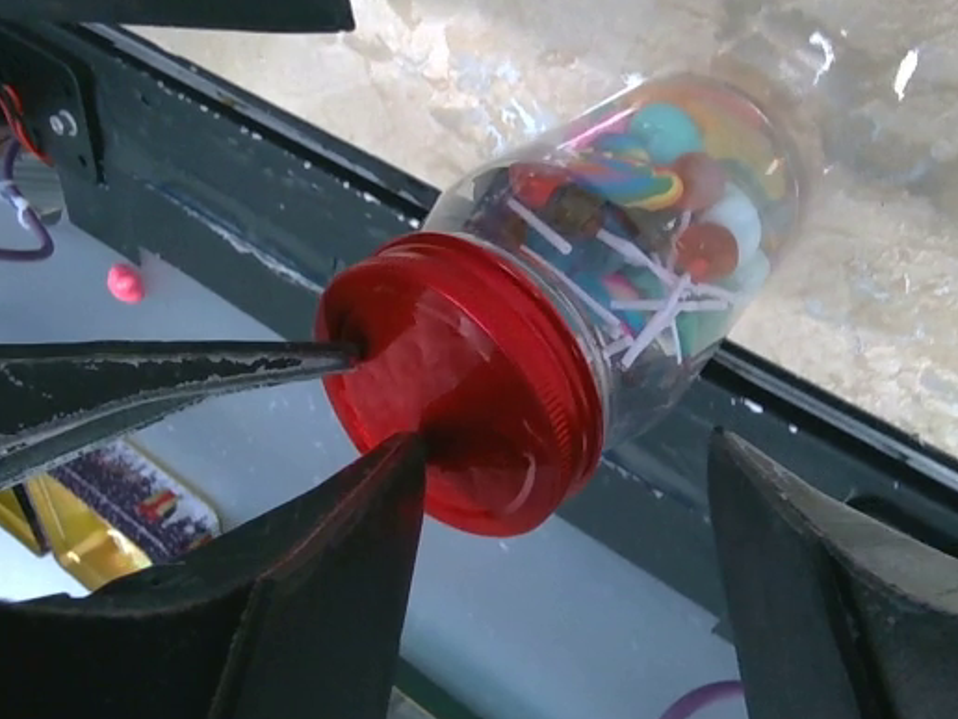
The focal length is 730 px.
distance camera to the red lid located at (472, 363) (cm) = 12.8
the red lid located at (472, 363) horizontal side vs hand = left
